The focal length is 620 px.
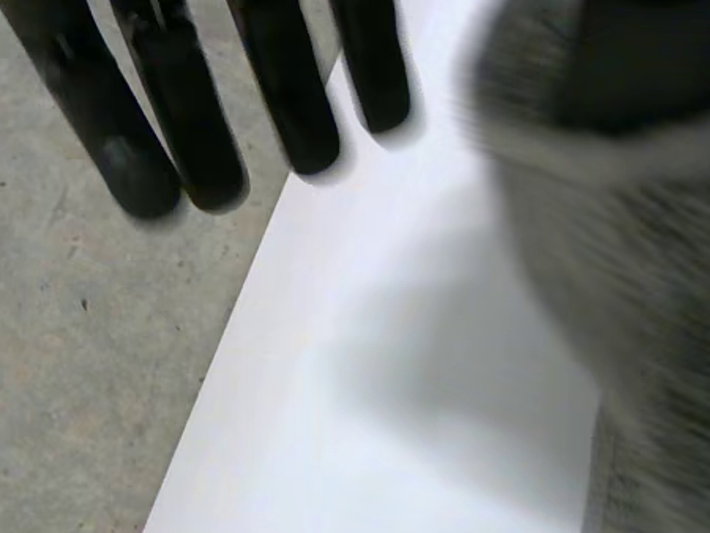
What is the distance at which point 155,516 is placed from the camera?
0.427m

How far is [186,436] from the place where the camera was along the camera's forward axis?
439 millimetres

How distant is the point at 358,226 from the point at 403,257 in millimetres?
62

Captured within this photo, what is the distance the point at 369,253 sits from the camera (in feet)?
1.021

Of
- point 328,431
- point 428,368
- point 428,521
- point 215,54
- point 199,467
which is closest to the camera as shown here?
point 428,521

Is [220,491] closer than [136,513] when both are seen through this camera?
Yes

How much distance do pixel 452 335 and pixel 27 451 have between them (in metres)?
0.325

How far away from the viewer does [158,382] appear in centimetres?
44.8

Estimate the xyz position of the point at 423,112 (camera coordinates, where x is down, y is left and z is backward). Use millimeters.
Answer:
(-81, -36, -323)

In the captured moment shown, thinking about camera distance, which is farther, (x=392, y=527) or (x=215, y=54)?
(x=215, y=54)

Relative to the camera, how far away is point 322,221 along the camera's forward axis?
15.33 inches

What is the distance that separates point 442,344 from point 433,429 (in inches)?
1.25

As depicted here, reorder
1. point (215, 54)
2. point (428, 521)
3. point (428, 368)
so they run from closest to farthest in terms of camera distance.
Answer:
point (428, 521) → point (428, 368) → point (215, 54)

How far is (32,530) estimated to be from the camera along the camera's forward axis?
0.406 meters

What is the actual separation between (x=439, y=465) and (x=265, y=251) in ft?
0.944

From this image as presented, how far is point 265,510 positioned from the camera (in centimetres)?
29.3

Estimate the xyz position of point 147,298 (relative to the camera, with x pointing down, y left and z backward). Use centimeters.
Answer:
(2.3, 15.1, -44.8)

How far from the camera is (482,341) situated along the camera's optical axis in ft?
0.696

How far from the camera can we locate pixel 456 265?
0.243 m

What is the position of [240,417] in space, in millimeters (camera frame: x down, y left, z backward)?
(89, 68, -368)

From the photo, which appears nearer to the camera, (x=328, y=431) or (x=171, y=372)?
(x=328, y=431)

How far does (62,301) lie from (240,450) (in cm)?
17.5

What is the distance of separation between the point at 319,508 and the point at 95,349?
246mm
